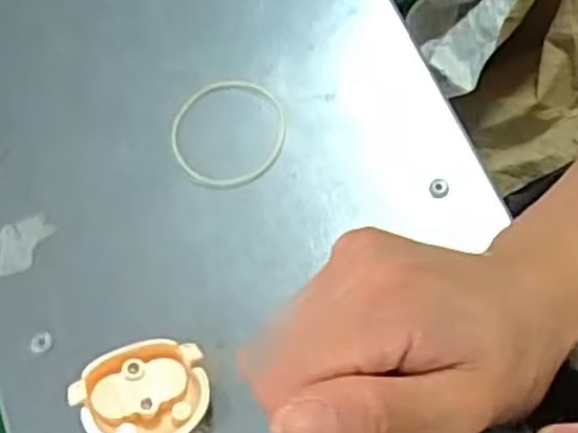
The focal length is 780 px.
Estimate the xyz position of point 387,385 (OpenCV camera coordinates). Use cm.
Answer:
(3.0, 5.1, 23.2)

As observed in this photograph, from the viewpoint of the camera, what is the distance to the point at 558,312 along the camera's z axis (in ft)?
0.889

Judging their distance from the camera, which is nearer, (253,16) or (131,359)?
(131,359)

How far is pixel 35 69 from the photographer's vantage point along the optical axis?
42.2cm

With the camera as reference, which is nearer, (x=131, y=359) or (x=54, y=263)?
(x=131, y=359)

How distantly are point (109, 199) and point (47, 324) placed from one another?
0.064 m

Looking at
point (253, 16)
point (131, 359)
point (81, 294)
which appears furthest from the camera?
point (253, 16)

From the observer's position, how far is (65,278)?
0.378m

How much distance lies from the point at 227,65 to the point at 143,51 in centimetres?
4.5

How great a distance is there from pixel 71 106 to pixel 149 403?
16.2 centimetres

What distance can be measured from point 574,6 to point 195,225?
0.468 meters

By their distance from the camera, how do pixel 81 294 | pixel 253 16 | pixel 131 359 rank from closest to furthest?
1. pixel 131 359
2. pixel 81 294
3. pixel 253 16

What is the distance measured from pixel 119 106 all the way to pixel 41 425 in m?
0.155

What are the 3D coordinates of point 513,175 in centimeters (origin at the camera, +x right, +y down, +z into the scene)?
(22.2, -4.1, 75.0)

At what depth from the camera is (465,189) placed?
35.2cm

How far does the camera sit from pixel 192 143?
1.276 ft

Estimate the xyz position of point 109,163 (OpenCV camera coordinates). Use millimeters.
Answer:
(-84, -25, 396)

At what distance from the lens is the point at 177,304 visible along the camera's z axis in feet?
1.189

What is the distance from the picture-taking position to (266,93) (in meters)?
0.392

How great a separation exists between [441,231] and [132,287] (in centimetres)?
14.3

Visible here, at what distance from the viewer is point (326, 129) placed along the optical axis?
38.0cm

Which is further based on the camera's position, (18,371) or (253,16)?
(253,16)

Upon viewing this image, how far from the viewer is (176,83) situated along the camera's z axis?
15.85 inches
